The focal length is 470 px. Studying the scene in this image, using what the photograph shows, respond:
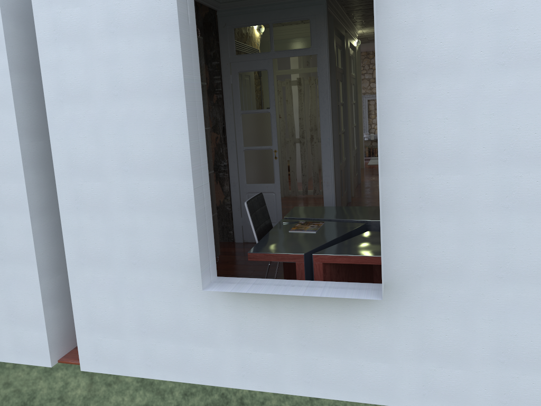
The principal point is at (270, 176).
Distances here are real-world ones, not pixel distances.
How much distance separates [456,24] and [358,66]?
9.37m

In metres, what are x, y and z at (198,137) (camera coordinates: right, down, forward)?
(-0.39, -0.21, 2.51)

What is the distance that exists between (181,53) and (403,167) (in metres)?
1.25

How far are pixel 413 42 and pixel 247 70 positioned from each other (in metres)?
3.40

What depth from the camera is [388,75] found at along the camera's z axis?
7.50ft

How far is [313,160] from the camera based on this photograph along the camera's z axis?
8.31m

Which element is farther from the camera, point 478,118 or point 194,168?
point 194,168

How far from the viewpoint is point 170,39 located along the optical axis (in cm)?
257

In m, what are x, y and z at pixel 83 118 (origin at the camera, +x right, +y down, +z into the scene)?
(-1.12, -0.35, 2.80)

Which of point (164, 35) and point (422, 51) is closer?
point (422, 51)

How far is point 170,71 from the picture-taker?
2.60m

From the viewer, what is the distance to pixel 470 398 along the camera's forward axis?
2.43 metres

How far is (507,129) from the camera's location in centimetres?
218

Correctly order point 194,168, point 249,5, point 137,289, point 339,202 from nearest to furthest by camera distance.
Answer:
1. point 194,168
2. point 137,289
3. point 249,5
4. point 339,202

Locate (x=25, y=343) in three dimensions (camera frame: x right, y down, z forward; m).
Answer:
(-1.68, 1.15, 3.21)

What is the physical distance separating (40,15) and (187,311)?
77.3 inches

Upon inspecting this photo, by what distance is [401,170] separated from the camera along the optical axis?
234cm

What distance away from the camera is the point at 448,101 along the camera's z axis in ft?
7.31

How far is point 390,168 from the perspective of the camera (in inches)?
92.7

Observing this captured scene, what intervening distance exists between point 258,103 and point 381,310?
346 centimetres

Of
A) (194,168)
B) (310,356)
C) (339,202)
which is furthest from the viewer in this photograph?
(339,202)

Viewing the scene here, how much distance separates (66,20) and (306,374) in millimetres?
2466

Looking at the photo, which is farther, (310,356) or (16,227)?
(16,227)
